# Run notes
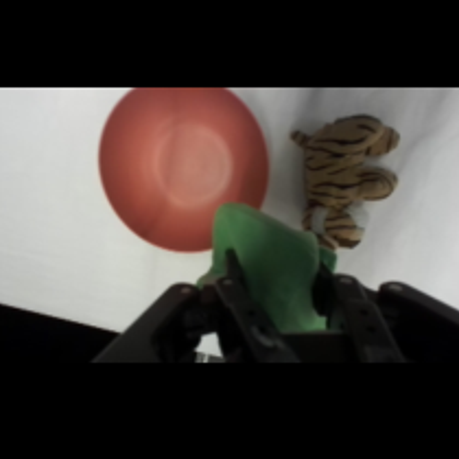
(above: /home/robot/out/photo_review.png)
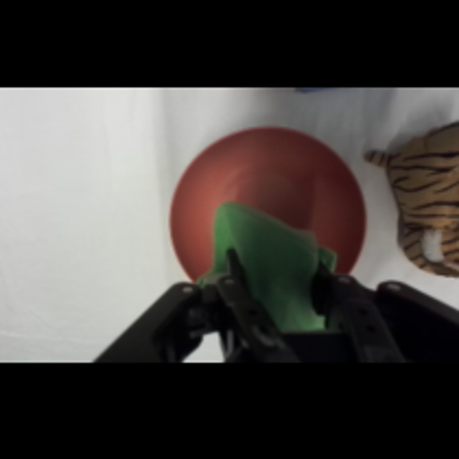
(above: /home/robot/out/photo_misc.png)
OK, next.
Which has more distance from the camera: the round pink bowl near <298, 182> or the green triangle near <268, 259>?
The round pink bowl.
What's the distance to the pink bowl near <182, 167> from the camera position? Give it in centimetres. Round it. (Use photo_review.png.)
32 cm.
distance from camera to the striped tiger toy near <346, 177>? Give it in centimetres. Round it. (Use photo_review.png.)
25 cm.
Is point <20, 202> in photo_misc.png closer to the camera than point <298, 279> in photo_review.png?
No.
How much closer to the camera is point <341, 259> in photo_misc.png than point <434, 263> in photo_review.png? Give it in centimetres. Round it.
7 cm.
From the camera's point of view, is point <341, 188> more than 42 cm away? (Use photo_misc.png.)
No.
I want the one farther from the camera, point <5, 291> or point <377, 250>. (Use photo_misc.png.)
Point <5, 291>.
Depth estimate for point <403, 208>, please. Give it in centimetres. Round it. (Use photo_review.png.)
31 cm.
